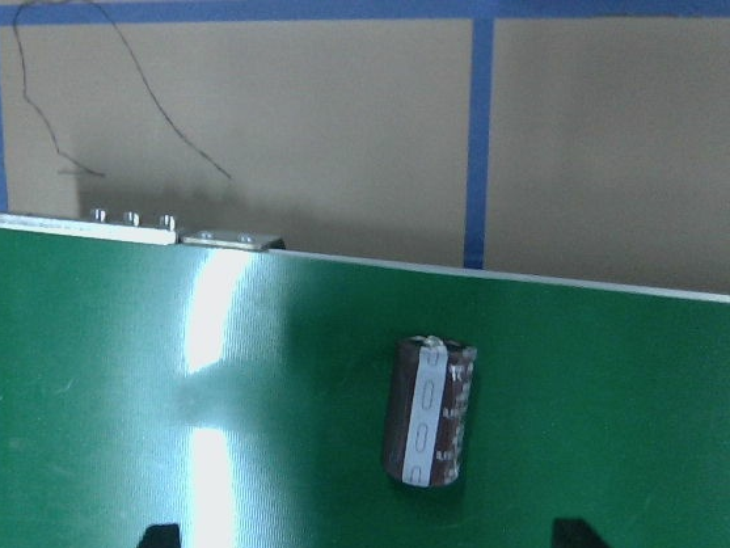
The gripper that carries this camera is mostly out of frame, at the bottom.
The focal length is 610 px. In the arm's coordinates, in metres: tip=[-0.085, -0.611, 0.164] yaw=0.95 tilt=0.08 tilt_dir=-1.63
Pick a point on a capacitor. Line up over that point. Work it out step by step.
Capacitor: at (434, 367)
Spot straight below the gripper: (360, 423)
Error right in the image ≈ 0.027 m
Error up in the image ≈ 0.027 m
Image right, in the arm's axes = (cos(yaw), sin(yaw)) = (cos(0.95), sin(0.95)) = (0.582, 0.813)
Image up, in the arm's axes = (-sin(yaw), cos(yaw)) = (-0.813, 0.582)
Move = error right × image right + error up × image up = 0.027 × (0.582, 0.813) + 0.027 × (-0.813, 0.582) = (-0.006, 0.038) m
New position = tip + move = (-0.085, -0.611) + (-0.006, 0.038) = (-0.091, -0.573) m
Length of the move = √((-0.006)² + 0.038²) = 0.038 m
Lined up to begin with (within 0.02 m)? 0.038 ≥ 0.02, so no
